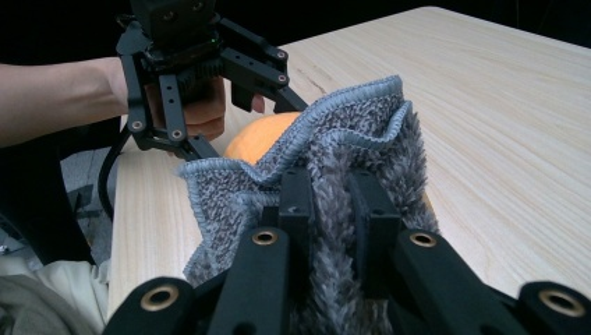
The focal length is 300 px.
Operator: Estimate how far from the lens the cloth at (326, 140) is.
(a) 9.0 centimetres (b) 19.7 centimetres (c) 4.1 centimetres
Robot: a
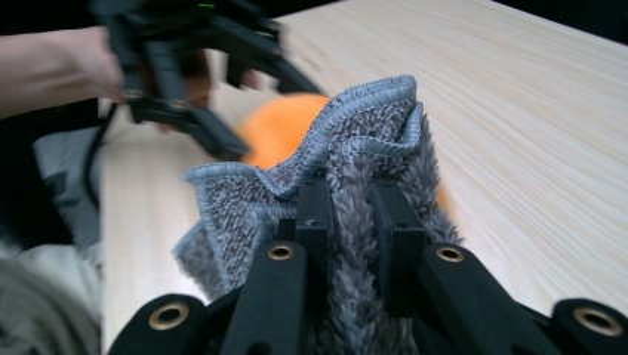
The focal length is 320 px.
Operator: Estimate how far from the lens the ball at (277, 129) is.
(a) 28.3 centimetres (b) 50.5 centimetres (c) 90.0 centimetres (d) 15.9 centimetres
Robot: d
